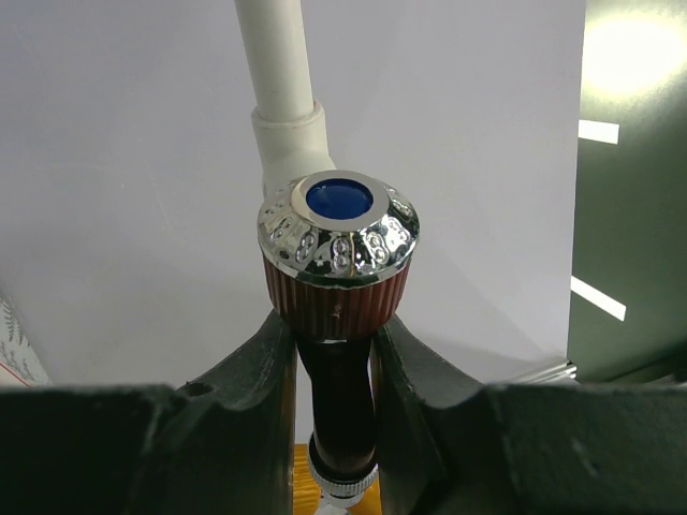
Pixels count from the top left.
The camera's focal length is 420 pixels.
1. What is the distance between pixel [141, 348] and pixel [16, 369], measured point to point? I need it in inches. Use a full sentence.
Taking depth into account, pixel [141, 348] and pixel [16, 369] are 6.1 inches apart.
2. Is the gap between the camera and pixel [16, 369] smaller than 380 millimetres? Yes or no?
No.
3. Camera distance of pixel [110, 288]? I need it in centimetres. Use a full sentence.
Pixel [110, 288] sits 60.4 centimetres from the camera.
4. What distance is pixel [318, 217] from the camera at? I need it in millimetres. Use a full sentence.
From the viewpoint of this photo, pixel [318, 217] is 98 millimetres away.
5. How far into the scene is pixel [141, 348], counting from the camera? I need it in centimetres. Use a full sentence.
Pixel [141, 348] lies at roughly 65.1 centimetres from the camera.
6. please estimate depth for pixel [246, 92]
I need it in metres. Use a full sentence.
The range from the camera to pixel [246, 92] is 0.559 metres.
